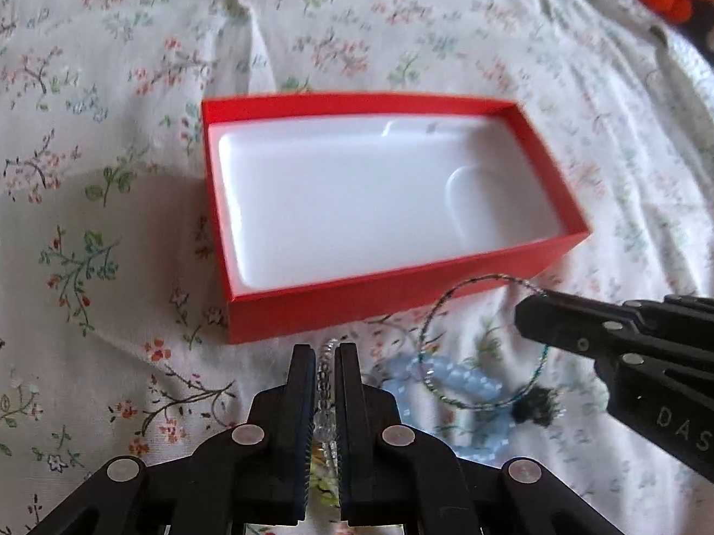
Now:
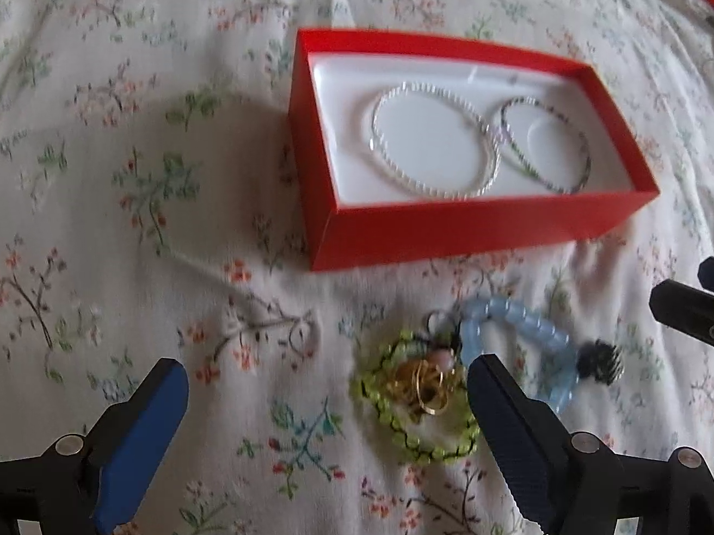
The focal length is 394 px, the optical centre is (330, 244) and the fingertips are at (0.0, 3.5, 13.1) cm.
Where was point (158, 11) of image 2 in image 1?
[81, 76]
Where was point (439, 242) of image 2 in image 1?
[354, 308]
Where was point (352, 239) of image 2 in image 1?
[259, 318]
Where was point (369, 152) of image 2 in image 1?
[274, 226]
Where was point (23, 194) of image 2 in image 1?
out of view
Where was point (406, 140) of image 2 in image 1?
[314, 207]
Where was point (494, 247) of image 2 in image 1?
[416, 304]
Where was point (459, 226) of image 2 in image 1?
[371, 294]
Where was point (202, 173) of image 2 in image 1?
[120, 251]
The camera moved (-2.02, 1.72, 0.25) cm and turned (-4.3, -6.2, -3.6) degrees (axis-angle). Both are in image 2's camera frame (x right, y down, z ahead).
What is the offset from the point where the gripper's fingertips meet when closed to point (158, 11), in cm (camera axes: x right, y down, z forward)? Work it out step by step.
Match in image 1: (81, 76)
Lens distortion: too large to triangulate
Estimated depth ≈ 20.9 cm
Right of the camera ≈ -11.3 cm
Down from the camera ≈ -15.4 cm
Offset = (right, down, depth) − fingertips = (-11.3, -15.4, 20.9) − (0.0, 3.5, 13.1) = (-11.3, -18.9, 7.8) cm
If I closed now, would that point be between the fingertips? no
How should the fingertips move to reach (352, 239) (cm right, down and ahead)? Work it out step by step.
Match in image 1: (259, 318)
Lens distortion: small
Corrected for the turn = (259, 318) rotated by (4.3, 6.2, 3.6) degrees = (299, 284)
Shift in x = 299 − 352 = -53 px
Pixels from centre = 299 − 330 = -31 px
Depth = (focal length × move right − pixels from centre × move ahead) ÷ shift = (394 × (-2.02) − (-31) × 0.25) ÷ (-53) = (-795.88 − (-7.75)) ÷ (-53) = -788.13 ÷ (-53) = 14.9 cm
Right of the camera = (x − centre x) × depth ÷ focal length = (352 − 330) × 14.9 ÷ 394 = 0.8 cm
Down from the camera = (y − centre y) × depth ÷ focal length = (239 − 244) × 14.9 ÷ 394 = -0.2 cm
Offset = (right, down, depth) − fingertips = (0.8, -0.2, 14.9) − (0.0, 3.5, 13.1) = (0.8, -3.7, 1.8) cm
If I closed now, would that point be between the fingertips? no
